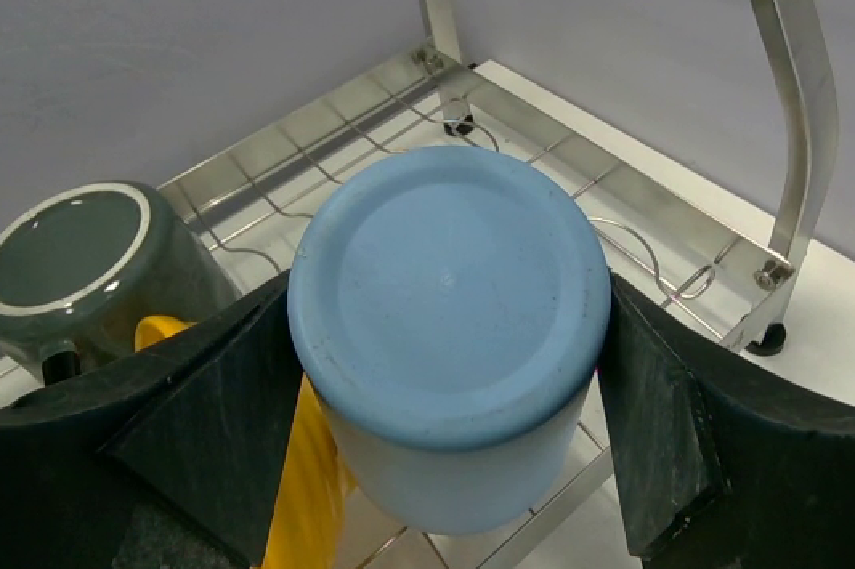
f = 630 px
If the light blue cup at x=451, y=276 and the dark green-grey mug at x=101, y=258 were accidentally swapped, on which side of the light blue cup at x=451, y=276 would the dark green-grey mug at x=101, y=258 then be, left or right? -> Right
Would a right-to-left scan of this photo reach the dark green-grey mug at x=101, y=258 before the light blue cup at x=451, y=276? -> No
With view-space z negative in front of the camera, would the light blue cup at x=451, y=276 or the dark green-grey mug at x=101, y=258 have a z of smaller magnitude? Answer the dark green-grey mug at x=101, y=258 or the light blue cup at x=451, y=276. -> The light blue cup
